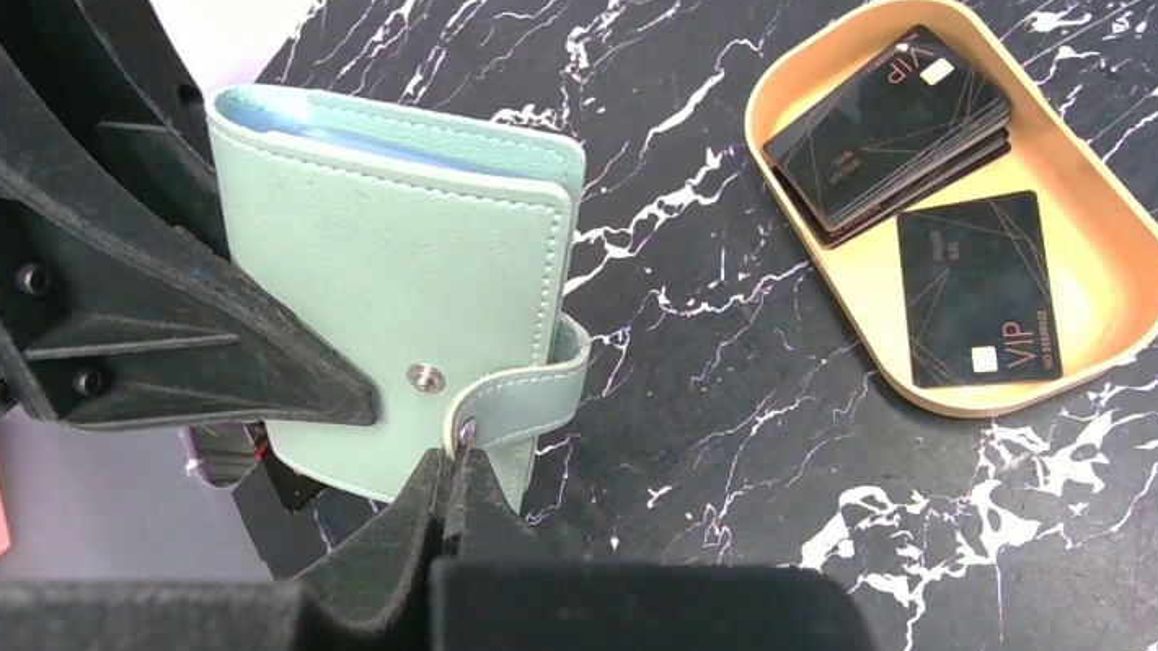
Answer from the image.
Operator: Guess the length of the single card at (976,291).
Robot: Best guess, 0.084 m.
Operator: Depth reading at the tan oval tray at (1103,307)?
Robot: Roughly 0.286 m.
